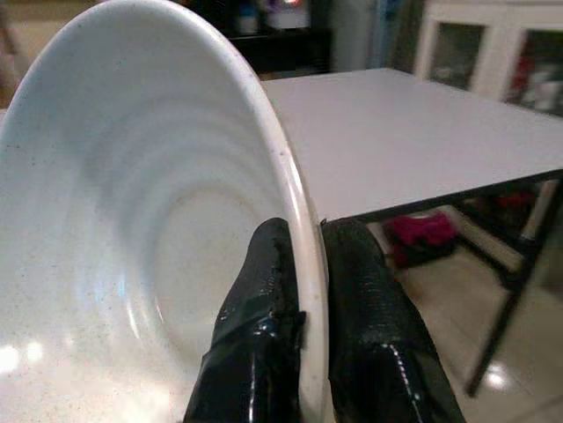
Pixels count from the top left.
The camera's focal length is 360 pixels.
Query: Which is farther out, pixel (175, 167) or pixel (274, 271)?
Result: pixel (175, 167)
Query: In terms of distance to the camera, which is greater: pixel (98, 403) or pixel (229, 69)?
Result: pixel (98, 403)
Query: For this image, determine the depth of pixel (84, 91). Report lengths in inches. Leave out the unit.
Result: 4.8
